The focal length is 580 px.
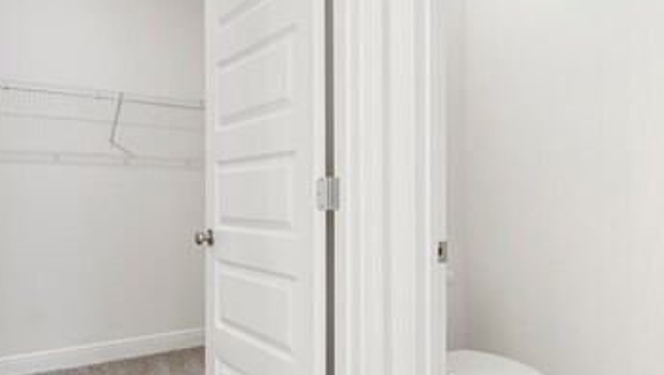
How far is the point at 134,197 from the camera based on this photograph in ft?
11.7

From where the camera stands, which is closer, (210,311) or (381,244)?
(381,244)

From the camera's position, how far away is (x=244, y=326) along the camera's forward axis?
186 centimetres

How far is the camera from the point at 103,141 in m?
3.45

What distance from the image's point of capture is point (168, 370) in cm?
330

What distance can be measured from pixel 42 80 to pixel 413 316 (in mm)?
2696

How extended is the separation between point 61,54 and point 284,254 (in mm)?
2340

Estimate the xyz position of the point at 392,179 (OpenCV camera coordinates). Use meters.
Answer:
(0.15, -0.02, 1.43)

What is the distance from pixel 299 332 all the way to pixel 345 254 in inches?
10.6

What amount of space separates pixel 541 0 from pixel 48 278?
2.86m

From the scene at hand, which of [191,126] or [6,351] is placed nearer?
[6,351]

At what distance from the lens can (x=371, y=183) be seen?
1.44 metres

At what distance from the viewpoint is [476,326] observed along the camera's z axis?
2.52 meters

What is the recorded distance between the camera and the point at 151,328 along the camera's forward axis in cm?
363

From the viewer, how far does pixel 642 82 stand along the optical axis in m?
1.93

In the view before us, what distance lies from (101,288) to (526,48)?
2.66 meters

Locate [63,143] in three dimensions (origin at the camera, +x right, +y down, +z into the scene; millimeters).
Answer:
(-1499, -247, 3318)

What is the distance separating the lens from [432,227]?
4.77ft

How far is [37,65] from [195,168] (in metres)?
1.06

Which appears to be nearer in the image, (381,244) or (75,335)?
(381,244)

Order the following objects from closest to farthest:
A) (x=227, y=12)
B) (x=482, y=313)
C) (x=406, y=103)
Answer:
1. (x=406, y=103)
2. (x=227, y=12)
3. (x=482, y=313)

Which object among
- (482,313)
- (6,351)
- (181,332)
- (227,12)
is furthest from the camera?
(181,332)

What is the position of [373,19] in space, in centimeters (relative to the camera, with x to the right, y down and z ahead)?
(10, -42, 143)
